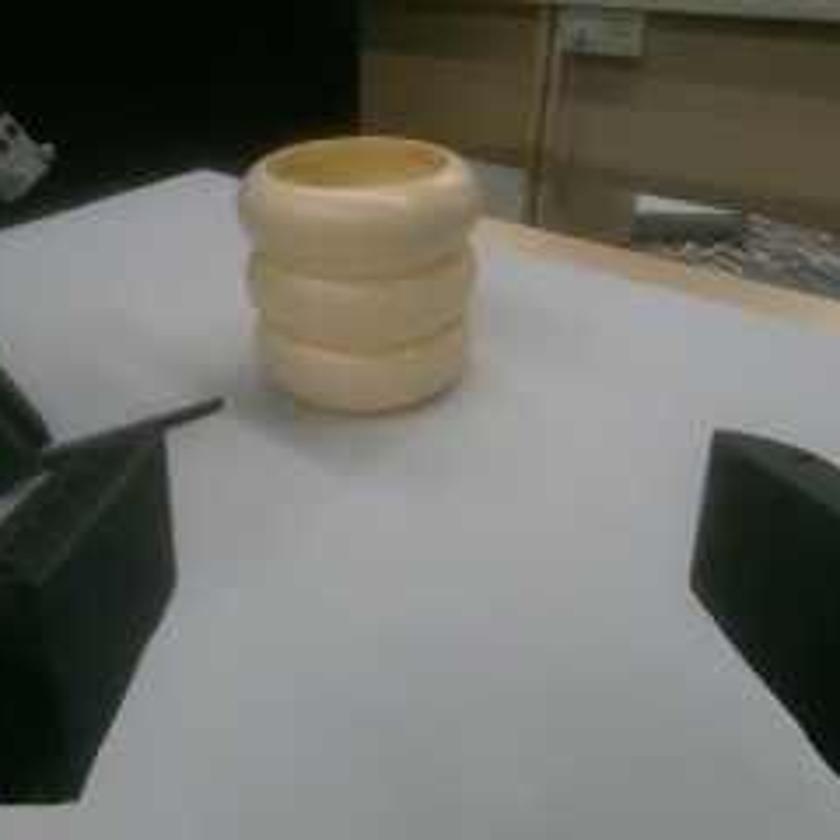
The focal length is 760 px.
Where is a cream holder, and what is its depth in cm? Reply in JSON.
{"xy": [355, 201], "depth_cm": 28.6}
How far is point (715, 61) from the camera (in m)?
1.399
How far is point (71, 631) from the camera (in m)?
0.070
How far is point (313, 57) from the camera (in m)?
1.205
